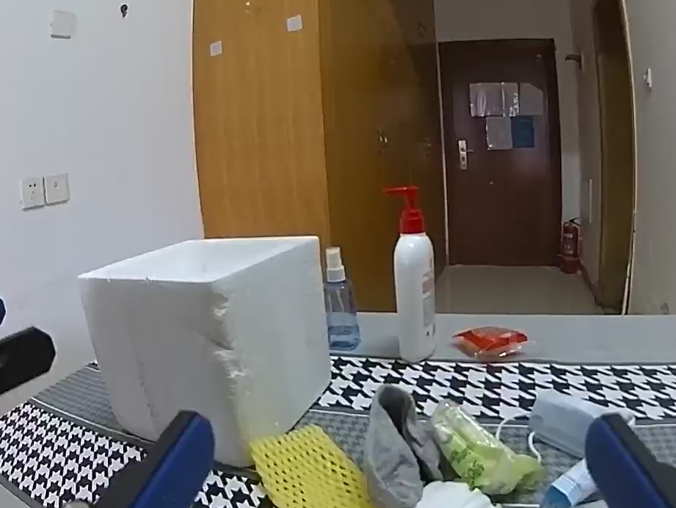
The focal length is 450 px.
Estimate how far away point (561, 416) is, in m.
0.33
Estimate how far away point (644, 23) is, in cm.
145.8
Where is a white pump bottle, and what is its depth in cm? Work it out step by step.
Position in the image: (415, 293)
Opposite edges: (407, 185), (421, 360)
Size in pixels = √((421 - 407)² + (360 - 185)²) = 176 px
True size ≈ 20.0 cm
Depth = focal length × true size / size in pixels = 450 × 20.0 / 176 = 51.1 cm
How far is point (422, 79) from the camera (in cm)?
309.9
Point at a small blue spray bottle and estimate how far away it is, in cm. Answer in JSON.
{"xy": [341, 304], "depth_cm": 56.5}
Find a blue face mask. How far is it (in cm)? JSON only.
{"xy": [567, 422], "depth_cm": 32.7}
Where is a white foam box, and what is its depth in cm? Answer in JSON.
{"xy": [208, 345], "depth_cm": 30.4}
